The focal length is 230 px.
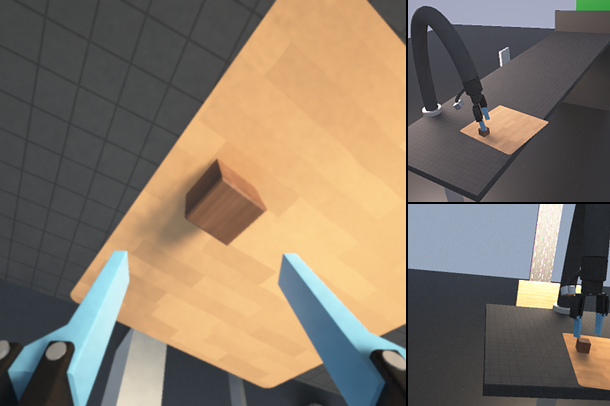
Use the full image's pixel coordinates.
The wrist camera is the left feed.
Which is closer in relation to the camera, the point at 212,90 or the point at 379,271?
the point at 212,90

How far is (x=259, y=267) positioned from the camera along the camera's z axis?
18.6cm

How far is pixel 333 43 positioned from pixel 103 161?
135 mm

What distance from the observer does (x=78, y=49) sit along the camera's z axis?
110mm

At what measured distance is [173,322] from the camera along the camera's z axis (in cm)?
21.8

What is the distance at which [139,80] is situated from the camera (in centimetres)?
11.9

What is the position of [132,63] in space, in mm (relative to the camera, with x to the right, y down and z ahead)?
(-37, -71, 115)

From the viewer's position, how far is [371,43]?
0.118 metres

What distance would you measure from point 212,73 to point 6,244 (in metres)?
0.195

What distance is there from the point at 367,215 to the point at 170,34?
16.2 cm

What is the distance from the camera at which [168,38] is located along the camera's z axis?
0.364ft

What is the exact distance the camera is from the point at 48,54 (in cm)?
11.0

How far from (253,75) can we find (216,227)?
0.264ft

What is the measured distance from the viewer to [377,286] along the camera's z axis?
200 millimetres

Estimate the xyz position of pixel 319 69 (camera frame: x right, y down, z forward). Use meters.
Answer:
(0.056, -0.066, 0.122)

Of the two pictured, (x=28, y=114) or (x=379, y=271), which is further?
(x=379, y=271)
